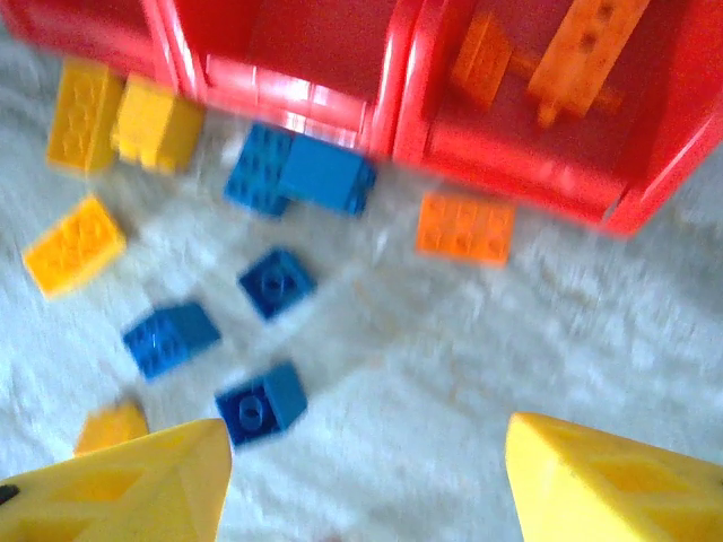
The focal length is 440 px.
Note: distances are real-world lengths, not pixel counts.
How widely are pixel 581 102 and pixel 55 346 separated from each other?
35.3 centimetres

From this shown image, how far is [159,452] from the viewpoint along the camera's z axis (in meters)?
0.07

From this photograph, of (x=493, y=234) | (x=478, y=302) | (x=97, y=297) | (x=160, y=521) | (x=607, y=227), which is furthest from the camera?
(x=97, y=297)

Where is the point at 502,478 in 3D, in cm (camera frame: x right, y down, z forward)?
(7.8, 11.7, 24.7)

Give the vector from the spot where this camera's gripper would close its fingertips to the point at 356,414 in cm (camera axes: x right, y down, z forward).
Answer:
(-0.5, 5.0, 16.8)

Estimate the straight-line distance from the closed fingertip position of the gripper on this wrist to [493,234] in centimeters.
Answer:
15.7

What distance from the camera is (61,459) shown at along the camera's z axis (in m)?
0.30

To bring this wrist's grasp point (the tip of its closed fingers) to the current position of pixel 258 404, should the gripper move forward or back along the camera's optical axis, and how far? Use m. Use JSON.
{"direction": "forward", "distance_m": 0.137}

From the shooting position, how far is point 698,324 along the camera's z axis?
22.6 centimetres

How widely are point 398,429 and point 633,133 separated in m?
0.20

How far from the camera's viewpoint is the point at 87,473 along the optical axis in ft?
0.23

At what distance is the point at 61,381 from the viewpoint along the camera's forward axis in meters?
0.30

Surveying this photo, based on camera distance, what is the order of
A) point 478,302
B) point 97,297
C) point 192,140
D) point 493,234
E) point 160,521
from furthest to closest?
point 97,297, point 192,140, point 478,302, point 493,234, point 160,521

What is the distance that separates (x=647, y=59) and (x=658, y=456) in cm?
22.7

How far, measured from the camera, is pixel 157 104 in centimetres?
24.4

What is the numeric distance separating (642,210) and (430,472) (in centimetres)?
17.7

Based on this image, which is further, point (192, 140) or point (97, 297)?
point (97, 297)

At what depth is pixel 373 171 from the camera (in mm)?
240

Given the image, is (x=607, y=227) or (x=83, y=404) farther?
(x=83, y=404)

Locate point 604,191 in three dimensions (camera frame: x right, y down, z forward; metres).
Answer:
(0.107, -0.036, 0.194)

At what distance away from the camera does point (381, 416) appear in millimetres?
259

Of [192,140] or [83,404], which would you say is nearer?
[192,140]

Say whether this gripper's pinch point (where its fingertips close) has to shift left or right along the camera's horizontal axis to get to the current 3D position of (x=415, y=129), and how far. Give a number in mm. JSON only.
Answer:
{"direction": "right", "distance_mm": 23}

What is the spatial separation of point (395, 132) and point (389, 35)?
4.4 cm

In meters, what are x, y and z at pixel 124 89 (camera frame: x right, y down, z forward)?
(-0.147, -0.112, 0.269)

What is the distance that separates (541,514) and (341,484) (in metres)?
0.21

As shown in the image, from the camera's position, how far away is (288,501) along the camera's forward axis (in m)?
0.27
